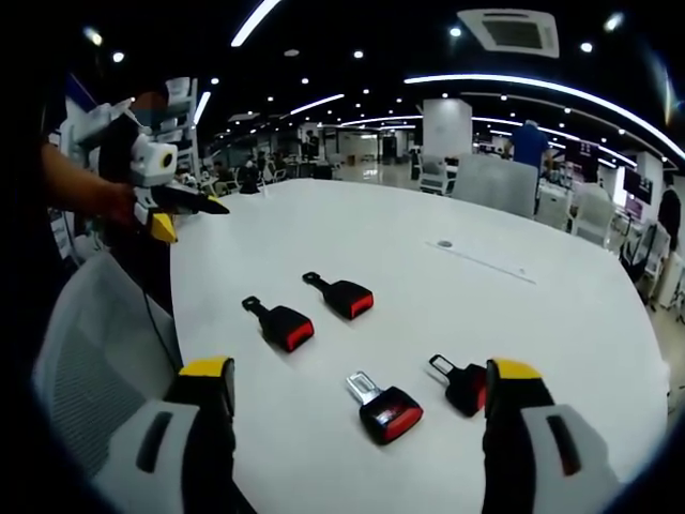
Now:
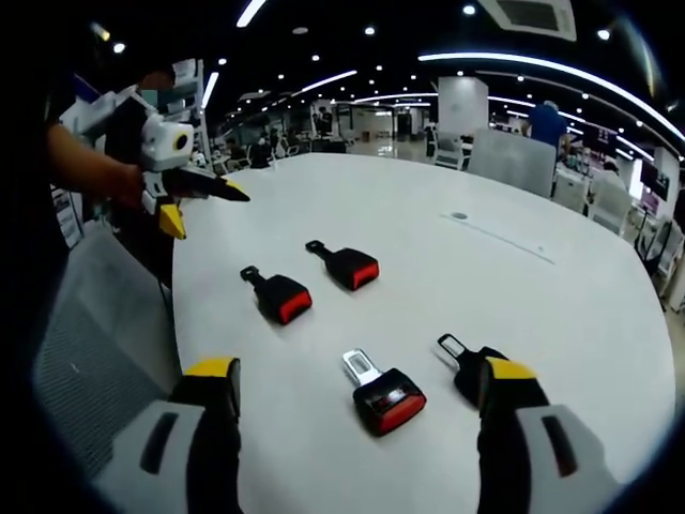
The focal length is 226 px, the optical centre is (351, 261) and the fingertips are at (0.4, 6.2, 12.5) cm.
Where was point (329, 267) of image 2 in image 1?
[326, 297]
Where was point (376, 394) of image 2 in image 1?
[379, 409]
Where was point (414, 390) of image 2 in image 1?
[412, 403]
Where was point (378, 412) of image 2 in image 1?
[383, 424]
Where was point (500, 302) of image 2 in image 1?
[485, 323]
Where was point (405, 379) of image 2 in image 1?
[403, 395]
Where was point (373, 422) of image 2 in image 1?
[377, 432]
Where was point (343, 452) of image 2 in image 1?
[352, 460]
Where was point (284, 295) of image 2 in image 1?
[288, 325]
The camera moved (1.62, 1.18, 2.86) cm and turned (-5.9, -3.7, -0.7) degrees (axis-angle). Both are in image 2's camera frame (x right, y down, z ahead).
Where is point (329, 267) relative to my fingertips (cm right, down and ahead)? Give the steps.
Match in image 1: (326, 297)
Lens distortion: small
Without the rotation = (326, 297) rotated by (5.9, 3.7, 0.7) degrees = (341, 273)
Disparity in x = 341 − 329 = 12 px
Pixels from centre = 341 − 351 = -10 px
Depth = (focal length × move right − pixels from centre × move ahead) ÷ disparity = (226 × 1.62 − (-10) × 2.86) ÷ 12 = (366.12 − (-28.6)) ÷ 12 = 394.72 ÷ 12 = 32.9 cm
Right of the camera = (x − centre x) × depth ÷ focal length = (329 − 351) × 32.9 ÷ 226 = -3.2 cm
Down from the camera = (y − centre y) × depth ÷ focal length = (267 − 261) × 32.9 ÷ 226 = 0.9 cm
Offset = (right, down, depth) − fingertips = (-3.2, 0.9, 32.9) − (0.4, 6.2, 12.5) = (-3.6, -5.3, 20.4) cm
Would closing now pinch that exact spot? no
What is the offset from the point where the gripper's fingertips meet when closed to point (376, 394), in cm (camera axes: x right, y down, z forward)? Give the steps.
Match in image 1: (379, 409)
Lens distortion: too large to triangulate
Estimated depth ≈ 15.7 cm
Right of the camera ≈ 2.0 cm
Down from the camera ≈ 10.6 cm
Offset = (right, down, depth) − fingertips = (2.0, 10.6, 15.7) − (0.4, 6.2, 12.5) = (1.6, 4.4, 3.2) cm
Would closing now pinch that exact spot? no
